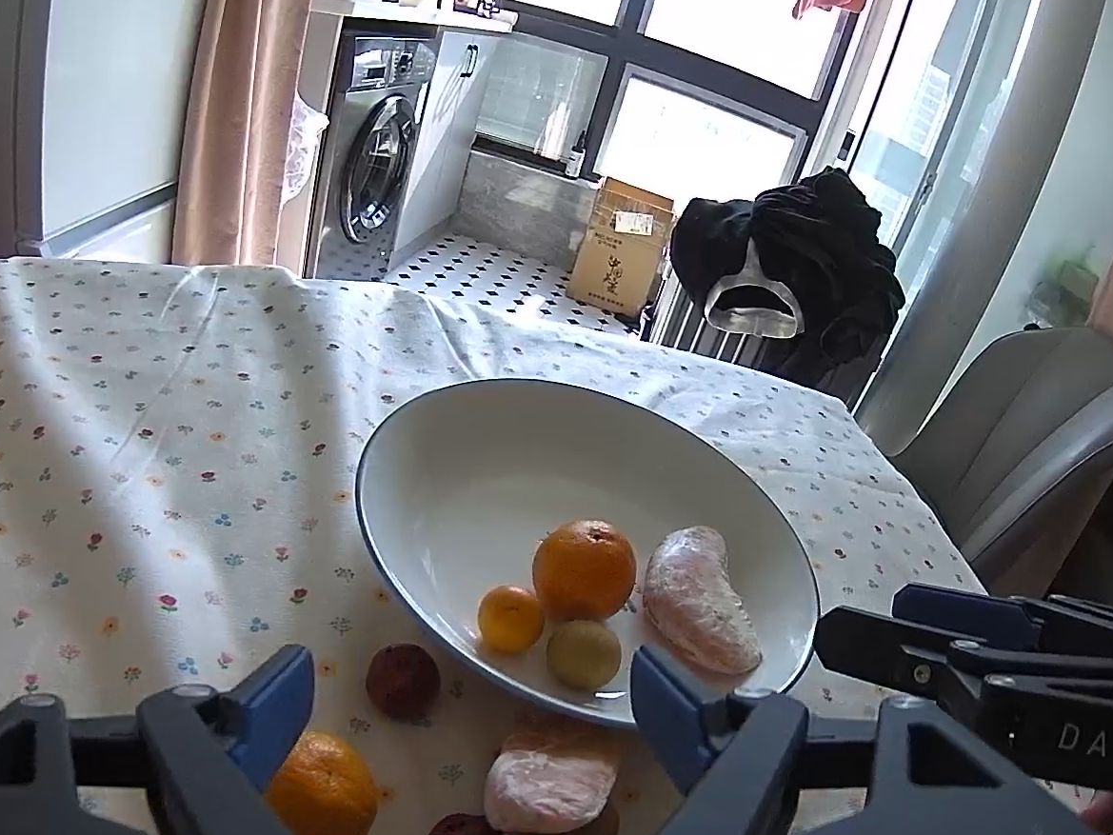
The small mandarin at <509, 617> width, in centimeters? Approximately 2.6 cm.
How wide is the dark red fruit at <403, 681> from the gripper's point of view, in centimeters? 2.6 cm or so.
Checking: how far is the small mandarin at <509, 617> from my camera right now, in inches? Depth: 10.2 in.
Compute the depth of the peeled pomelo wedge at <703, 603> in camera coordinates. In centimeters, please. I'd say 27.9 cm.
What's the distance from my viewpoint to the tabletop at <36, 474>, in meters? Somewhere near 0.273 m.
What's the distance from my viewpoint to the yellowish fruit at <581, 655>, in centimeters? 25.3 cm.
